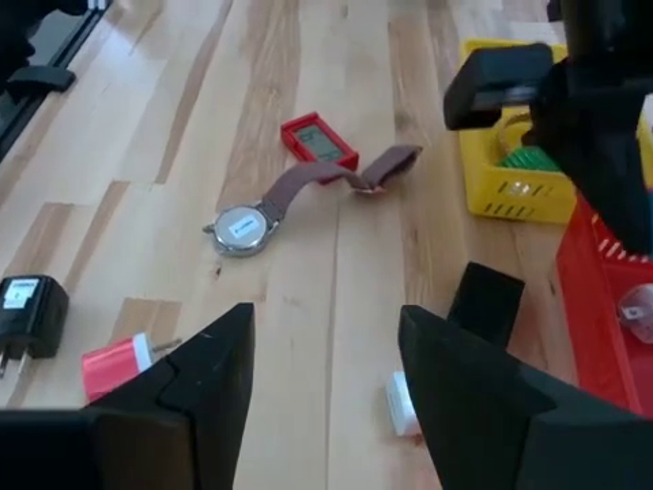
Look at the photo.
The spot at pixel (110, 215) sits 0.308 m from the camera.
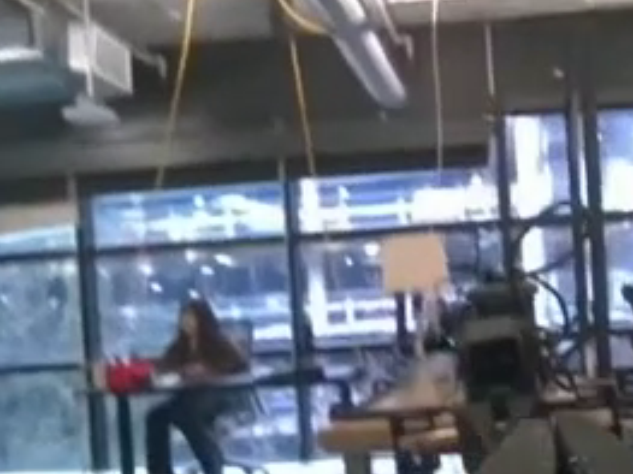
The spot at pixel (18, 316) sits 5.136 m from the camera.
